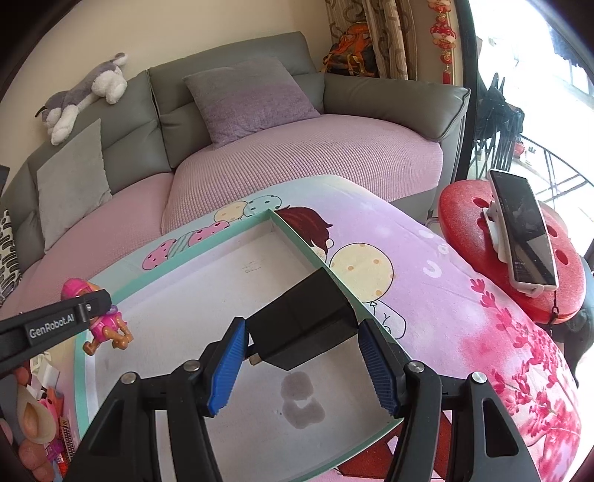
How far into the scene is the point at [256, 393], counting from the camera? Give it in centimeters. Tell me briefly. The point at [256, 393] lies at roughly 14.7 centimeters from the camera.
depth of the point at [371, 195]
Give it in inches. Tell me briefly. The camera is separated from the point at [371, 195] by 12.4 inches.
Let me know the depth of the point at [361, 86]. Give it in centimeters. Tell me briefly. The z-distance from the camera to the point at [361, 86] is 71.3 centimeters.
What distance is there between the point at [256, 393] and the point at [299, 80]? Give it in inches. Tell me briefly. Measured point to point, the point at [256, 393] and the point at [299, 80] are 44.7 inches apart.
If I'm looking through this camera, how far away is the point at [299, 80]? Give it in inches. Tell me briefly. Along the camera's viewing axis, the point at [299, 80] is 31.5 inches out.
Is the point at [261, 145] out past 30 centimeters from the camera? yes
